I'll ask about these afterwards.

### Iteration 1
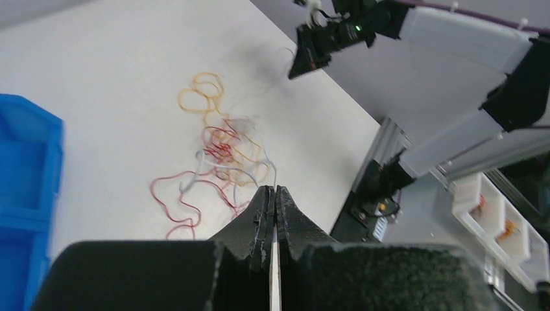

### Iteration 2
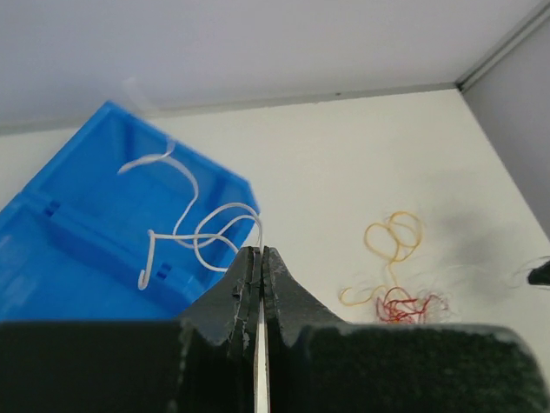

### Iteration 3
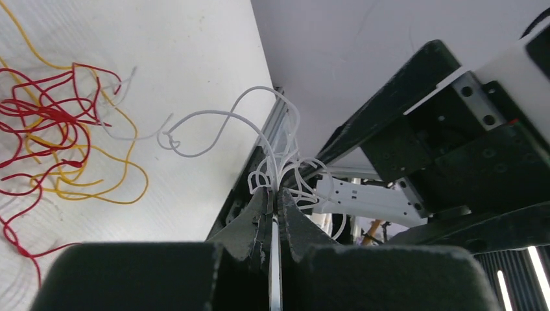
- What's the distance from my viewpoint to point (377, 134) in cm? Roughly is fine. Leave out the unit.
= 21
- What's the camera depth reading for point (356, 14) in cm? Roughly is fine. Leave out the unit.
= 55
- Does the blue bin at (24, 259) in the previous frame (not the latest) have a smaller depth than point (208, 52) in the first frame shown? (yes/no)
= yes
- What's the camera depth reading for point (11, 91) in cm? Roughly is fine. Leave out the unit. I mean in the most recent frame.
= 20
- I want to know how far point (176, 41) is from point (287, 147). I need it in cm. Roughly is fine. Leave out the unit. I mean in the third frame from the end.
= 35
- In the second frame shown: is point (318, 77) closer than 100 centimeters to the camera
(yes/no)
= yes
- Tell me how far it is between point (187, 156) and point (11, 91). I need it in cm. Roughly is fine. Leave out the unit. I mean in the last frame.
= 20
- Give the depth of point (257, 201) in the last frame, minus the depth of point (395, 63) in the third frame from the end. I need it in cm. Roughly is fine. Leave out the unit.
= -66
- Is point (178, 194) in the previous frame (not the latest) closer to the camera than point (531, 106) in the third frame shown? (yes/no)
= no
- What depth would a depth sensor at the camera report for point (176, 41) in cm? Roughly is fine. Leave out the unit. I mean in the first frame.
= 63
